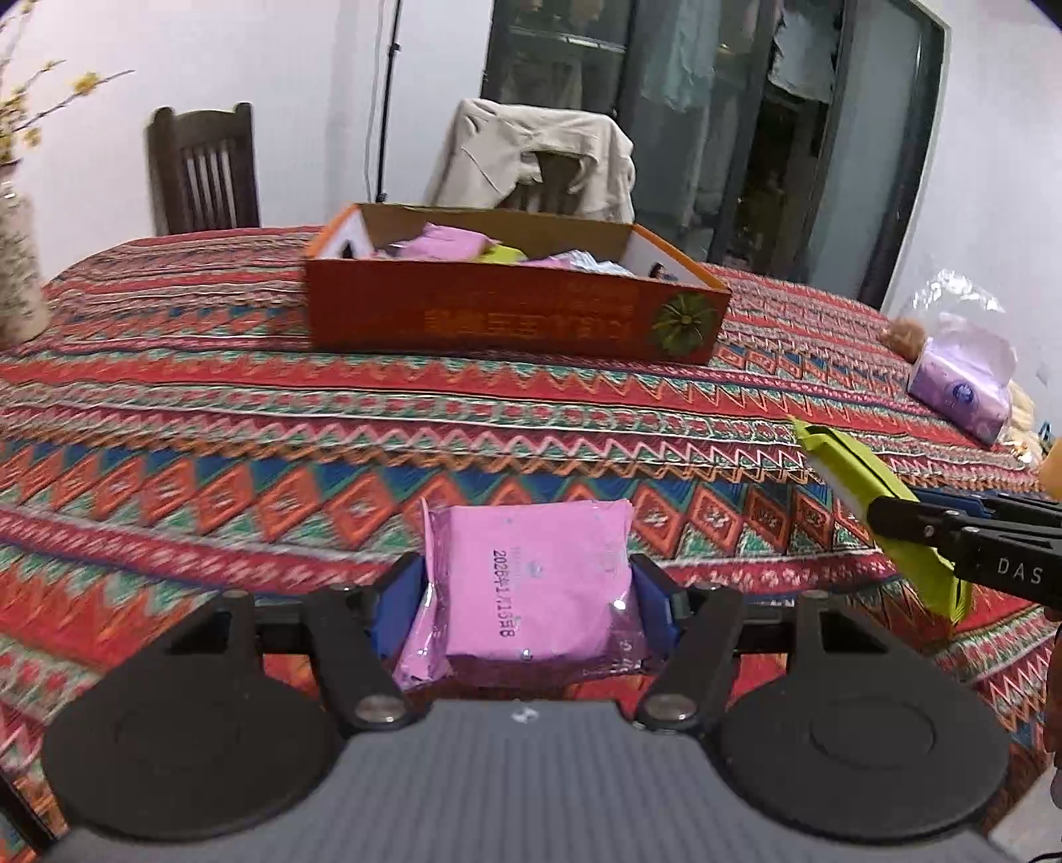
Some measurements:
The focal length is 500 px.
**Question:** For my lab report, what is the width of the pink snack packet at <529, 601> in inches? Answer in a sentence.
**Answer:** Measured across, the pink snack packet at <529, 601> comes to 2.2 inches.

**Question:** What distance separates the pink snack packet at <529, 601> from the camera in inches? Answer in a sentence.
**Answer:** The camera sees the pink snack packet at <529, 601> at a depth of 4.9 inches.

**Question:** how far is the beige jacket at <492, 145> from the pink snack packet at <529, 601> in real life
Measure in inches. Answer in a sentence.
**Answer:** Between the pink snack packet at <529, 601> and the beige jacket at <492, 145>, the distance is 50.0 inches.

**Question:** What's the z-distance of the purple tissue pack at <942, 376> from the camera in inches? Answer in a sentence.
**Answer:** The scene depth at the purple tissue pack at <942, 376> is 15.9 inches.

